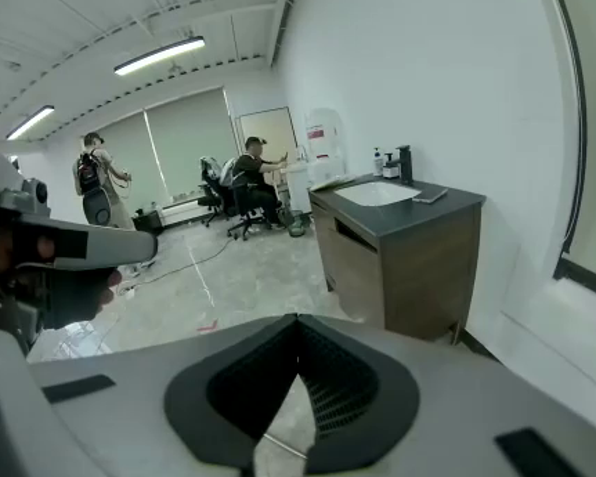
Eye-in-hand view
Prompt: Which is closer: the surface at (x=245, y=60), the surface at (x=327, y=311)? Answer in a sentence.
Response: The surface at (x=327, y=311) is closer to the camera.

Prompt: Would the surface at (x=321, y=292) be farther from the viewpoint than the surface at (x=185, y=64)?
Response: No

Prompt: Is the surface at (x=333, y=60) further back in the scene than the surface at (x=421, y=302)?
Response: Yes

